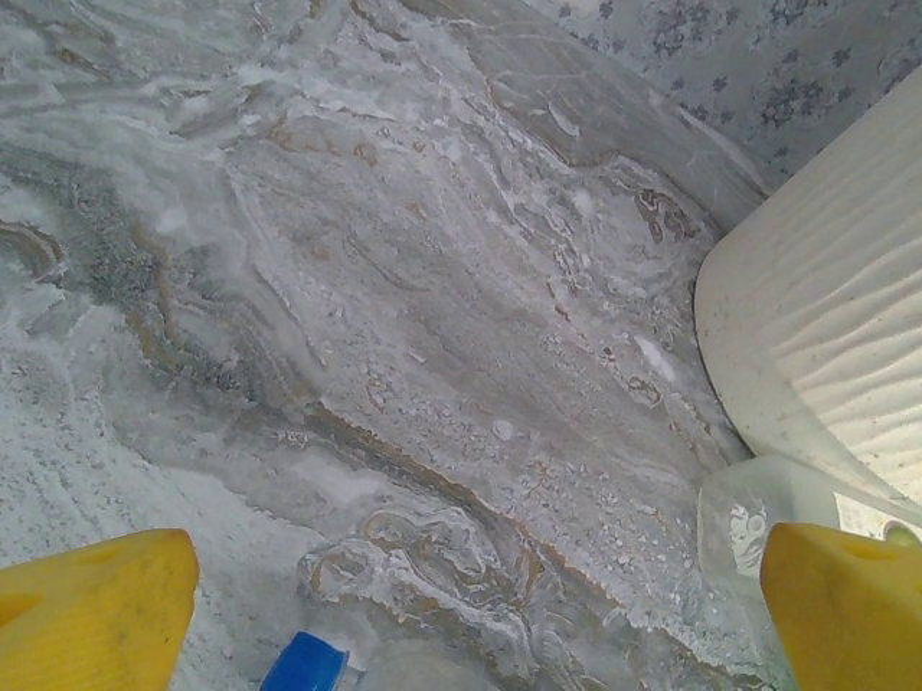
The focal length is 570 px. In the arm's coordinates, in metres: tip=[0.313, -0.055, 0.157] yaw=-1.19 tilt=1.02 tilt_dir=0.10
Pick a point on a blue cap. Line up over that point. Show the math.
Blue cap: at (306, 665)
Spot straight below the gripper: (317, 615)
Offset right in the picture ≈ -0.007 m
Offset up in the picture ≈ -0.015 m
Picture right, in the arm's axes = (cos(yaw), sin(yaw)) = (cos(-1.19), sin(-1.19)) = (0.372, -0.928)
Picture up, in the arm's axes = (-sin(yaw), cos(yaw)) = (0.928, 0.372)
Move = offset right × picture right + offset up × picture up = -0.007 × (0.372, -0.928) + (-0.015) × (0.928, 0.372) = (-0.017, 0.001) m
New position = tip + move = (0.313, -0.055) + (-0.017, 0.001) = (0.296, -0.054) m
Length of the move = √((-0.017)² + 0.001²) = 0.017 m
Lined up before the move (within 0.02 m)? 0.017 < 0.02, so yes
